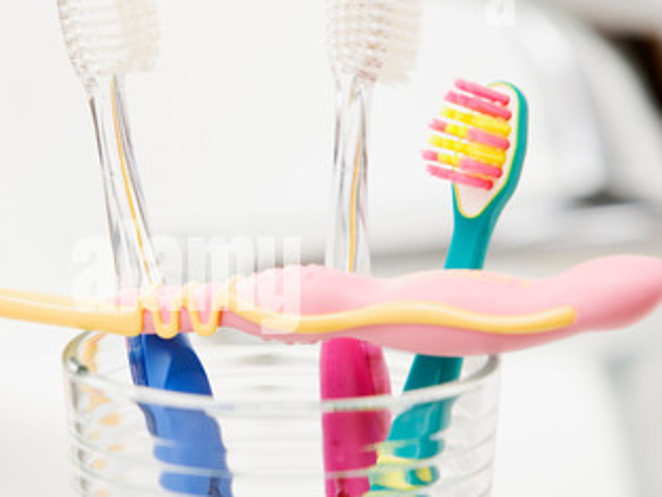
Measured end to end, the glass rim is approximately 8 centimetres.
